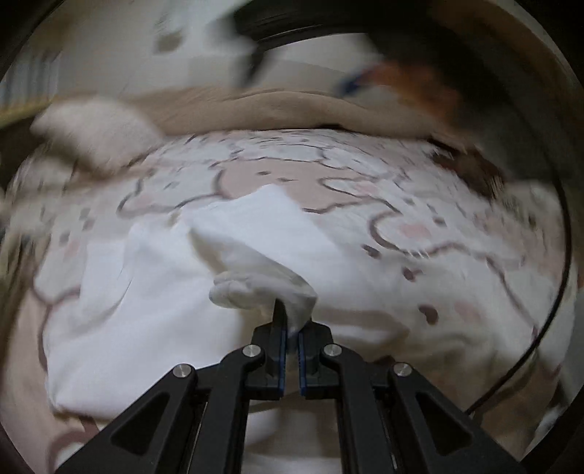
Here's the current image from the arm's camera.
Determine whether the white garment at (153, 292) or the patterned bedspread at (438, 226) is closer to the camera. Of the white garment at (153, 292) and the patterned bedspread at (438, 226), nearest the camera position is the white garment.
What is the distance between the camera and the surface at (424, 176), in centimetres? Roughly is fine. The depth of the surface at (424, 176) is 58 cm.
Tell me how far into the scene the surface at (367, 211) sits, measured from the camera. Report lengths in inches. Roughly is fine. From where the picture was taken, the surface at (367, 211) is about 13 in away.
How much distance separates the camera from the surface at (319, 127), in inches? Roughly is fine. Looking through the camera, the surface at (319, 127) is about 39 in away.
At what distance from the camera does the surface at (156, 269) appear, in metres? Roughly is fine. From where the picture was taken, the surface at (156, 269) is about 0.19 m away.
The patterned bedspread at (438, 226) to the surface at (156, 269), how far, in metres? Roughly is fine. The 3D distance between the patterned bedspread at (438, 226) and the surface at (156, 269) comes to 0.41 m.
